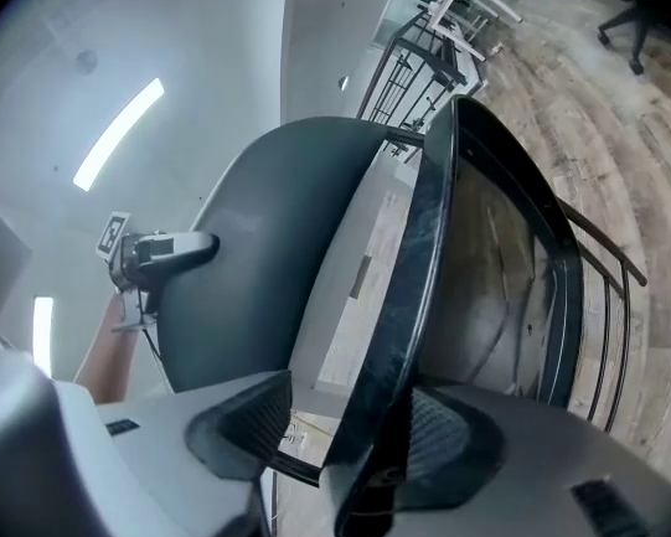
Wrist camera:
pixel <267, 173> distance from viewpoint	23.8 cm.
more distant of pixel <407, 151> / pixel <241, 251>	Pixel <407, 151>.
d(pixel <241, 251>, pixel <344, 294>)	17.3 cm.
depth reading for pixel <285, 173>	23.9 cm.
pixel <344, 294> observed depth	30.9 cm.
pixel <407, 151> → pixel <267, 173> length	317.3 cm.
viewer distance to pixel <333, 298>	30.3 cm.
